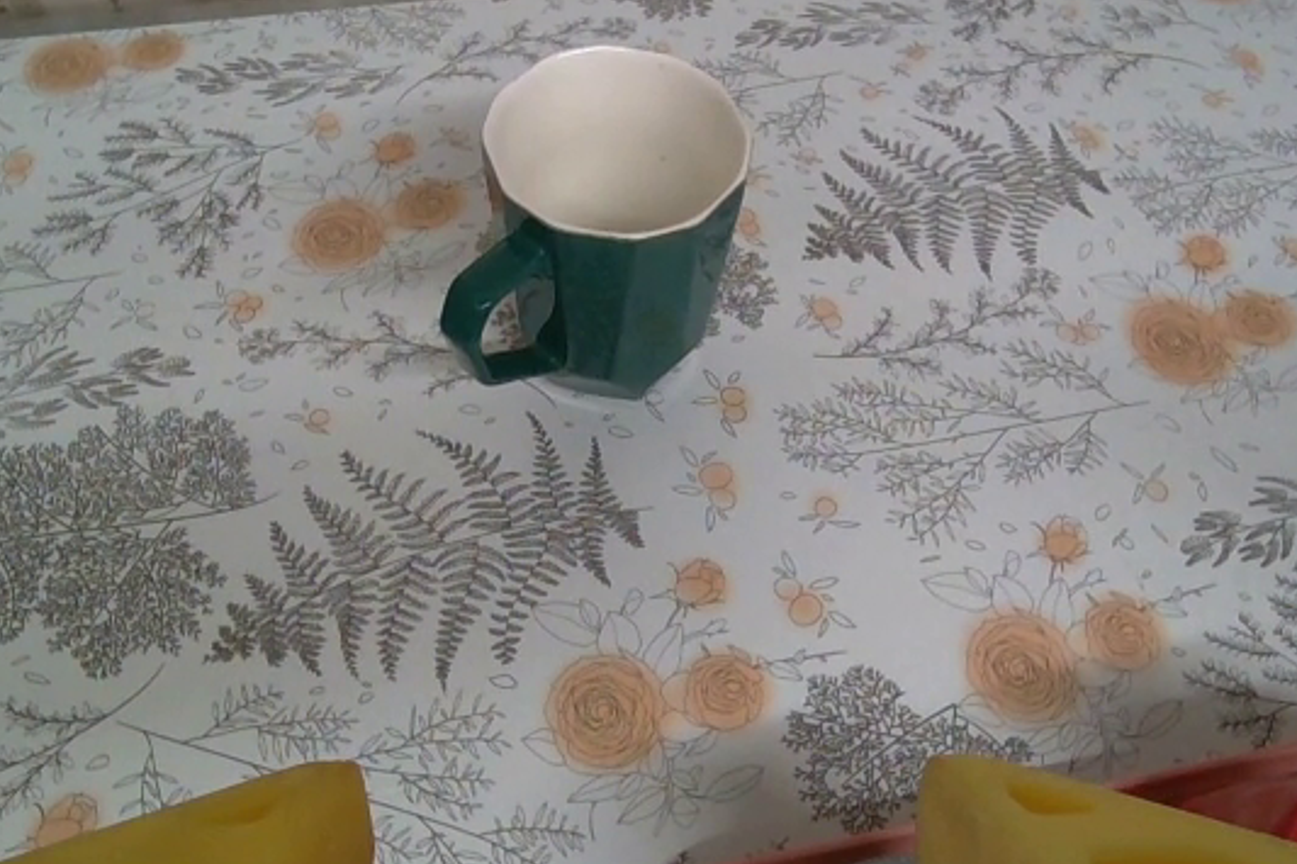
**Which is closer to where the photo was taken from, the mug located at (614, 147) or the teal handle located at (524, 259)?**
teal handle

